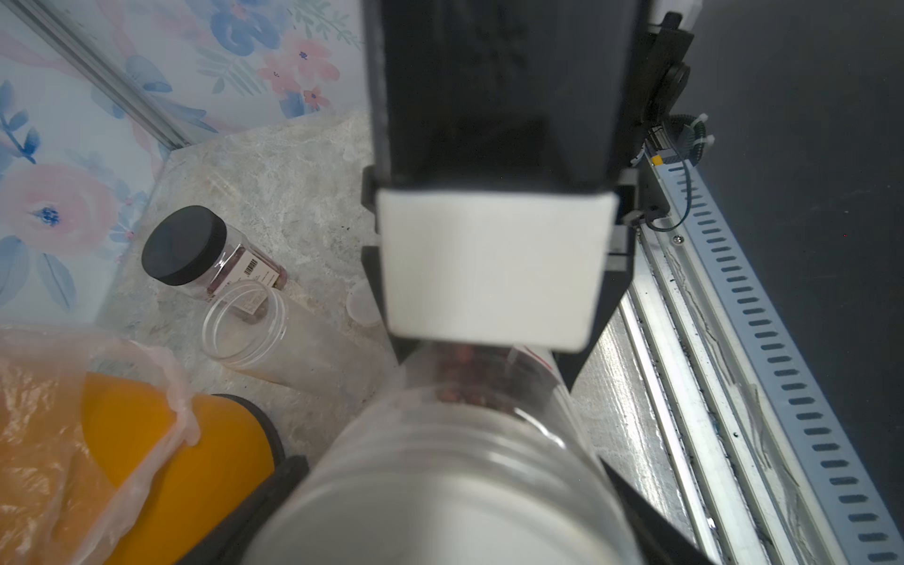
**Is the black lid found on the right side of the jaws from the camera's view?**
no

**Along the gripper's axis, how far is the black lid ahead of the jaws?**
about 24.5 centimetres

